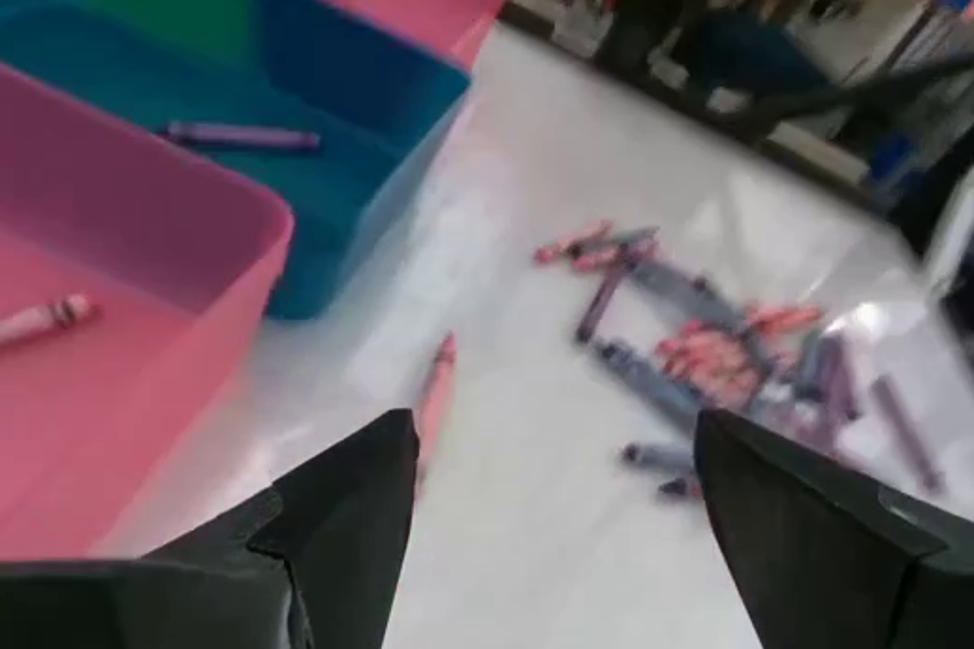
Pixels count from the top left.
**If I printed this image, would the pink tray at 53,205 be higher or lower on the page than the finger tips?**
higher

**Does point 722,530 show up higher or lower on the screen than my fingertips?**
lower

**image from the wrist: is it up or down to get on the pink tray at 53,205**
up

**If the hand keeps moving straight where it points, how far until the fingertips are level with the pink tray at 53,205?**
about 5.4 inches

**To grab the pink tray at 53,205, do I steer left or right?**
left

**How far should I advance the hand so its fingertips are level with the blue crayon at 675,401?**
about 7.8 inches

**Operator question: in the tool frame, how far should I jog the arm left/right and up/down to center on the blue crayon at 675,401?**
right: 3.3 inches / down: 3.5 inches

